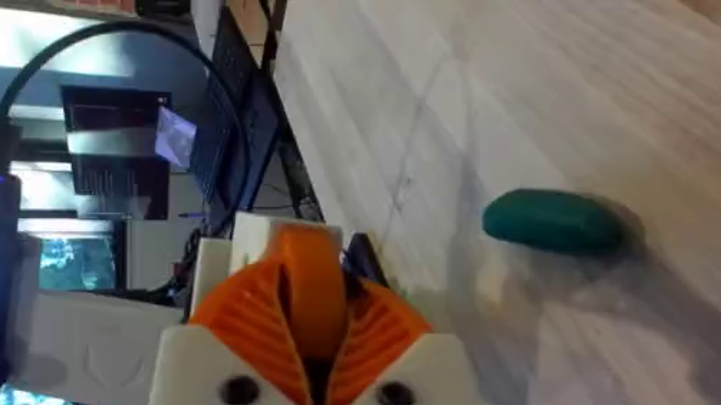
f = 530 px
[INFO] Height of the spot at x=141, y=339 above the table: 21.4 centimeters
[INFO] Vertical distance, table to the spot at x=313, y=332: 17.1 centimeters
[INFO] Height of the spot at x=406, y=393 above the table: 16.4 centimeters
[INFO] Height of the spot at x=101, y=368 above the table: 23.3 centimeters
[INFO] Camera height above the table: 21.8 centimeters
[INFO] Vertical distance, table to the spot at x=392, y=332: 15.7 centimeters
